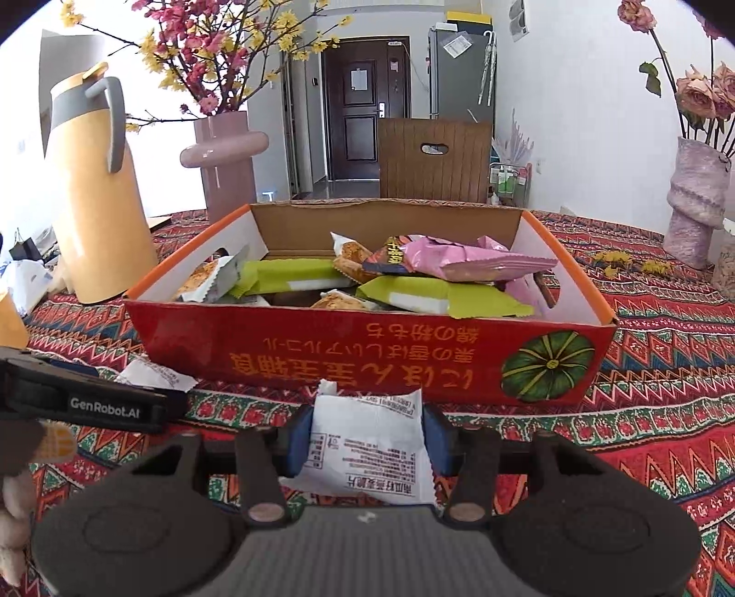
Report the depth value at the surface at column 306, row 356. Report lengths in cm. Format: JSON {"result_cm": 19.6}
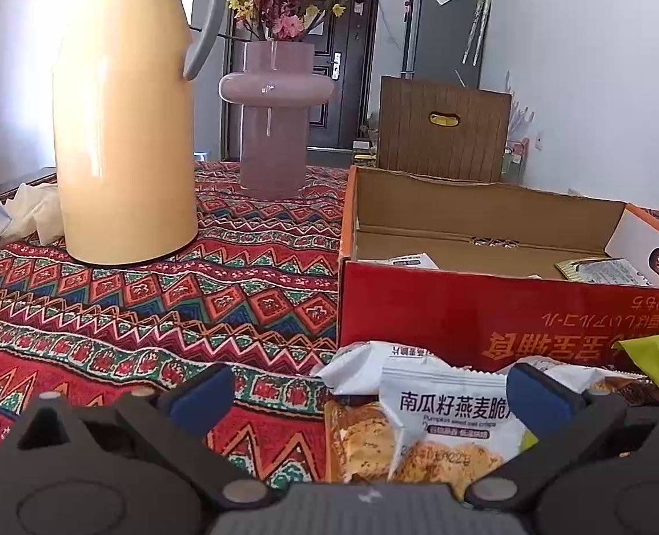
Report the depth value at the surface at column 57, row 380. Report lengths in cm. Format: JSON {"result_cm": 20.9}
